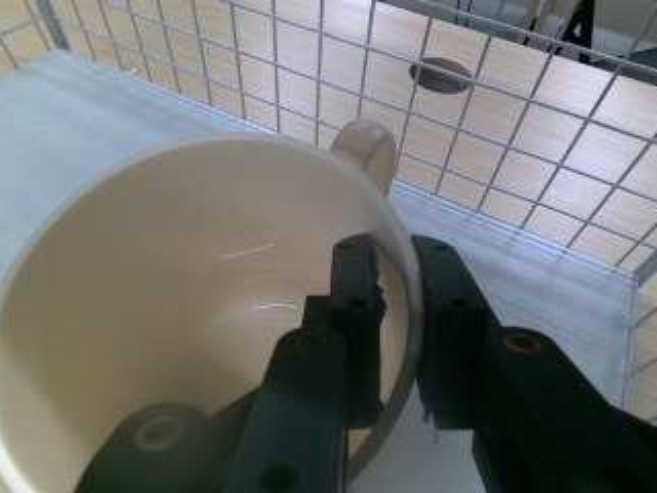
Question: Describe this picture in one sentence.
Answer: A black gripper holds the rim of an empty cream-coloured mug inside a wire-sided basket with a pale bottom, with a light wood surface beyond it.

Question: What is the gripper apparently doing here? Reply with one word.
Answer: Grasping

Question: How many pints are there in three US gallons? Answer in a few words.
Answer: 24 US pints

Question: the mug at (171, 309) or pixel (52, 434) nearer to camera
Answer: pixel (52, 434)

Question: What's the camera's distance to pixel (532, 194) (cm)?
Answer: around 26.7 cm

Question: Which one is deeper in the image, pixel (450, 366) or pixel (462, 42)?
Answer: pixel (462, 42)

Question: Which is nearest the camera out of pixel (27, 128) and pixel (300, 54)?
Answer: pixel (27, 128)

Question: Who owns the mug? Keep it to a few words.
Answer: Can't tell from the photo

